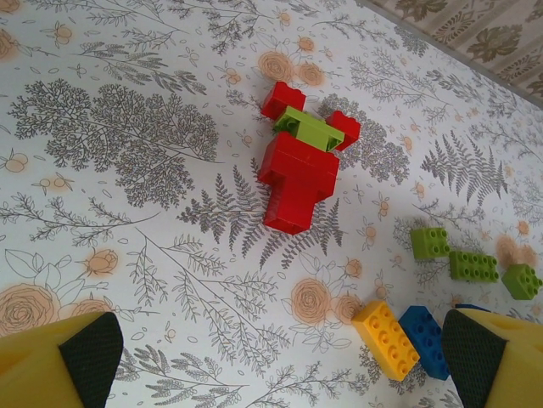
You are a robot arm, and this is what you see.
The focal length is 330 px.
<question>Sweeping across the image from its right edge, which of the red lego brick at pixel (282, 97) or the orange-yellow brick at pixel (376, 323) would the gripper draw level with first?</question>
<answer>the orange-yellow brick</answer>
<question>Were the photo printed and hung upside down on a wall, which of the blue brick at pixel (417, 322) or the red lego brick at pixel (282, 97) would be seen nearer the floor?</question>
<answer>the red lego brick</answer>
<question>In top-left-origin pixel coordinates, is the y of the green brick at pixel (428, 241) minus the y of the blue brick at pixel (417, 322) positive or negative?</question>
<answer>negative</answer>
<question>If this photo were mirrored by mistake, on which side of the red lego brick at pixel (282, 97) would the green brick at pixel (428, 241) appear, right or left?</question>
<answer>left</answer>
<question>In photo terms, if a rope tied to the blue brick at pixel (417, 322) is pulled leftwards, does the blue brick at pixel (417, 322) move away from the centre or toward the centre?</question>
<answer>toward the centre</answer>
